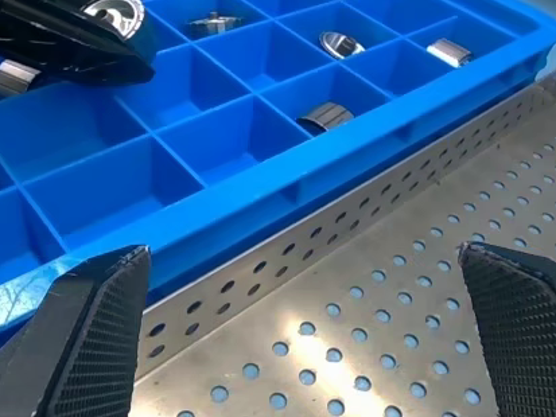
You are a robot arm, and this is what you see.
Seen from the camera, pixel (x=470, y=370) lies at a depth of 0.216 m.
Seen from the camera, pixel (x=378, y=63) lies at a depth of 0.322 m.
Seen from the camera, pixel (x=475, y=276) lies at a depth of 0.102 m.
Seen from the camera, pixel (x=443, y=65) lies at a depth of 0.312 m.
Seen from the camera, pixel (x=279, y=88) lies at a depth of 0.275 m.
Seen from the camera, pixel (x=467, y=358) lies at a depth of 0.219 m.
